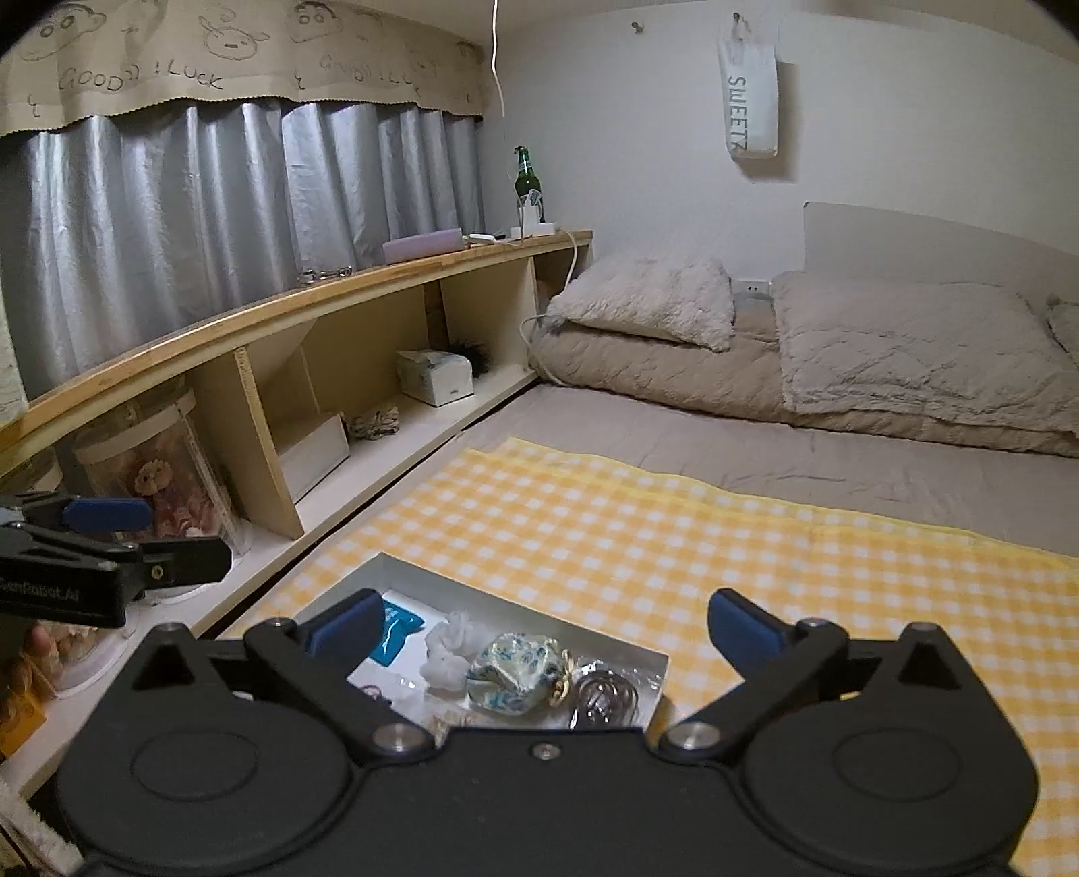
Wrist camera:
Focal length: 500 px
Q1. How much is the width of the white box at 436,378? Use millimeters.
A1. I'd put it at 106 mm.

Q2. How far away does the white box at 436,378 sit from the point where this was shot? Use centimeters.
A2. Looks like 91.1 cm.

